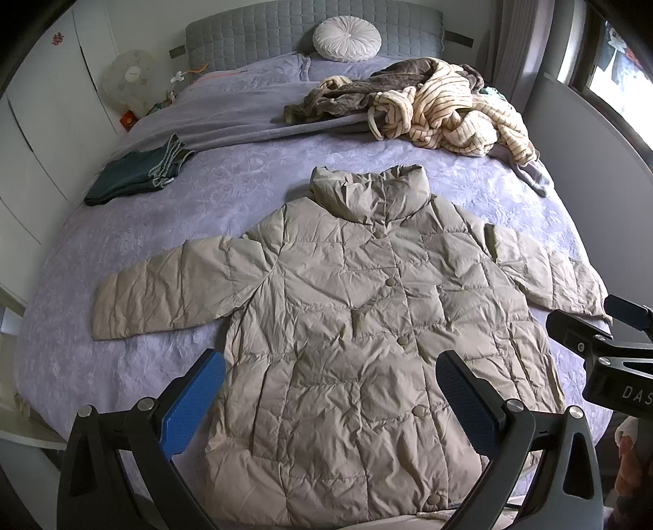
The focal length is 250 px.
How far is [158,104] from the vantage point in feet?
3.831

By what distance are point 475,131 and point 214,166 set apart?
0.702 m

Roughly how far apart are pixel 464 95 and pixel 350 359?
2.426ft

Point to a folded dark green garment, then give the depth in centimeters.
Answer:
(135, 175), 52.1 centimeters

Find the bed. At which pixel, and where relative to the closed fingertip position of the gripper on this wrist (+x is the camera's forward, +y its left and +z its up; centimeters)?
[122, 367], offset (18.1, 36.5, -12.3)

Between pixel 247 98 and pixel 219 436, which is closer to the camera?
pixel 219 436

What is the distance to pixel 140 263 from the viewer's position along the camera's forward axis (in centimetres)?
39.6

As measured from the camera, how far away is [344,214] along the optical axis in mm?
429

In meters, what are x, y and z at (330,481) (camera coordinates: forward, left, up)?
(0.219, -0.001, -0.233)

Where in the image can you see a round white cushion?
(347, 39)

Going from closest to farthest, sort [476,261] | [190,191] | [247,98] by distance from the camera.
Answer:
[476,261]
[190,191]
[247,98]

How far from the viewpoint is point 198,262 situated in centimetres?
37.8

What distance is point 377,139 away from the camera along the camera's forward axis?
0.586m

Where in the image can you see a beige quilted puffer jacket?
(359, 326)

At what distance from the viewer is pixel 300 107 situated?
23.93 inches

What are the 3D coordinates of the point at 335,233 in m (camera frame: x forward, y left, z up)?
(0.423, -0.010, 0.075)

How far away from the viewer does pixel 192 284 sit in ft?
1.200

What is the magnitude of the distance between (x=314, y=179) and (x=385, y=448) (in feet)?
1.440

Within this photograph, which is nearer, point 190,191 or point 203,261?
point 203,261

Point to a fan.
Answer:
(126,77)

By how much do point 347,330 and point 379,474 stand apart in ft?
0.630

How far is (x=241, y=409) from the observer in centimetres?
28.1
